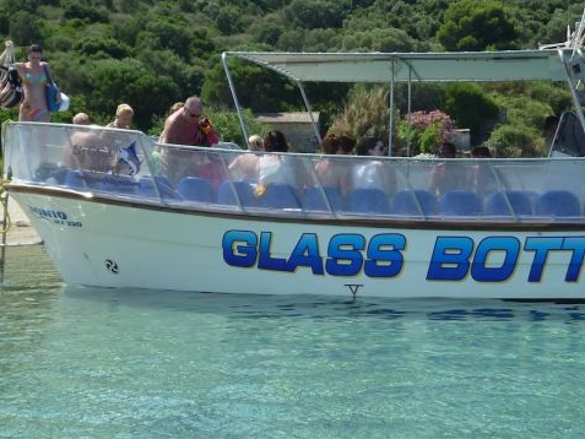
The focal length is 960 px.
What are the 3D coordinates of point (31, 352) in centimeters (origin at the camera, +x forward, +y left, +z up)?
(871, 233, -119)

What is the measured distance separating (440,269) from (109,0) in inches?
2352

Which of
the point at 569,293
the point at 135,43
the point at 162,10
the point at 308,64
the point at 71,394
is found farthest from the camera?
the point at 162,10

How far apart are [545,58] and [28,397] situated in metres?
6.74

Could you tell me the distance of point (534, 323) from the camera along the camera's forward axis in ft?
31.9

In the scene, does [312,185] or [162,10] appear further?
[162,10]

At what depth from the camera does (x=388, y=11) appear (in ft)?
209

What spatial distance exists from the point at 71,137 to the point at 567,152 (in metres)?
5.92

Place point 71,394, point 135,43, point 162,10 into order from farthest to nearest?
point 162,10, point 135,43, point 71,394

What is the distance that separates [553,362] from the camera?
807 centimetres

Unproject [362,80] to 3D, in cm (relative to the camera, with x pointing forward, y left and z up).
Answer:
(1279, -93, 186)

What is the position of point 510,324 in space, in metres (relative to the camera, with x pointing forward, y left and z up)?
(9.66, -2.20, -1.06)

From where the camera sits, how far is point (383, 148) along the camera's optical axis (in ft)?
41.3

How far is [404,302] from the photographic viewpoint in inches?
422

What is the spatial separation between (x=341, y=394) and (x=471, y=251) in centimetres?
386

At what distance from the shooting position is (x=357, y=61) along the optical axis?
38.9 ft

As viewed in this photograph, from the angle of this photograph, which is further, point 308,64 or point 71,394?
point 308,64

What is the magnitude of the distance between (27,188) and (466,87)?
78.6ft

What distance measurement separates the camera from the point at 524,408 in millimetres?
6684

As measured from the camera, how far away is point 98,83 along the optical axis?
38239 millimetres

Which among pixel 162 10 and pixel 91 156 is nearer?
pixel 91 156

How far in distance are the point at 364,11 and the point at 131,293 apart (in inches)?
2204

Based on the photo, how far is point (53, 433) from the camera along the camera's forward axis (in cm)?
631
